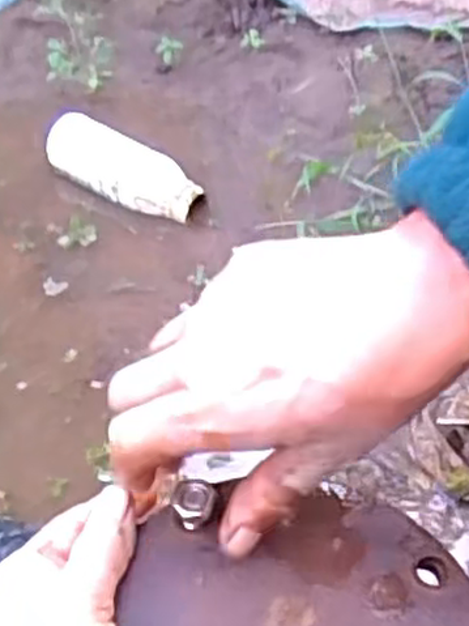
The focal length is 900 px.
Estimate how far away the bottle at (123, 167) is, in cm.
97.9
